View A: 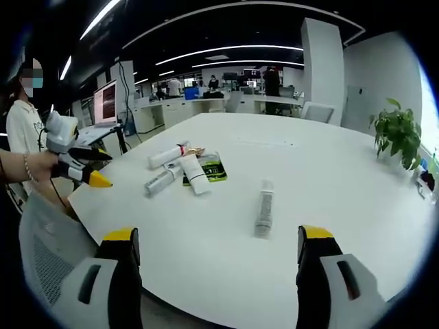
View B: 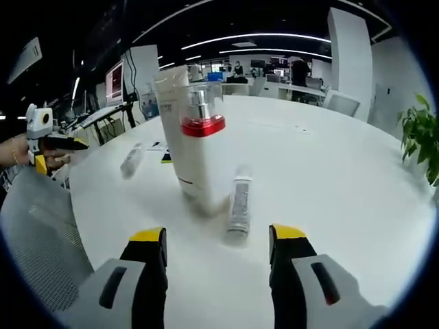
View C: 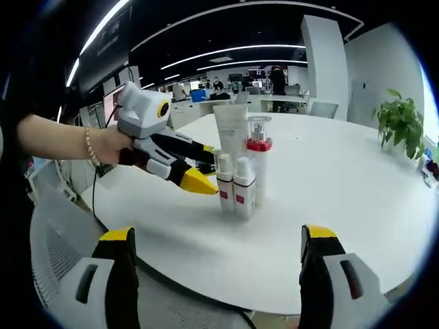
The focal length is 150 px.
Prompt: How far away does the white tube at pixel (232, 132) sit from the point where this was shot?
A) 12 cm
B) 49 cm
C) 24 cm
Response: C

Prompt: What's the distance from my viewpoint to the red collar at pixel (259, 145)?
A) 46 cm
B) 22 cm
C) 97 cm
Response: B

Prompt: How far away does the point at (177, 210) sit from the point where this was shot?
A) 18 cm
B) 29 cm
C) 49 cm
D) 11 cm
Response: B

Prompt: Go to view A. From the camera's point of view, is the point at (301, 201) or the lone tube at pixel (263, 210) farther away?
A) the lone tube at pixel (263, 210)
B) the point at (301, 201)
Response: B

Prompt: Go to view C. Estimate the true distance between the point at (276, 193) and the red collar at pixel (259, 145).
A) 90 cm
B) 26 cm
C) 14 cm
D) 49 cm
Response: C

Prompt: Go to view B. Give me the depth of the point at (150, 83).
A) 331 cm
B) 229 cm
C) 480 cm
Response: A

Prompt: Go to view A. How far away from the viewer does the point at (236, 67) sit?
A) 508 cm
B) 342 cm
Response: A

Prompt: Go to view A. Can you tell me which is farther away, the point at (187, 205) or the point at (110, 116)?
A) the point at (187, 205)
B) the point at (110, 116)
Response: B

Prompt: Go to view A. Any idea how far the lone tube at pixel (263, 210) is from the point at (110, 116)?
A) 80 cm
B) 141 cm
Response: A

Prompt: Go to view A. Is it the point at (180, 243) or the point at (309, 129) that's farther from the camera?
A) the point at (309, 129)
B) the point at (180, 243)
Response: A

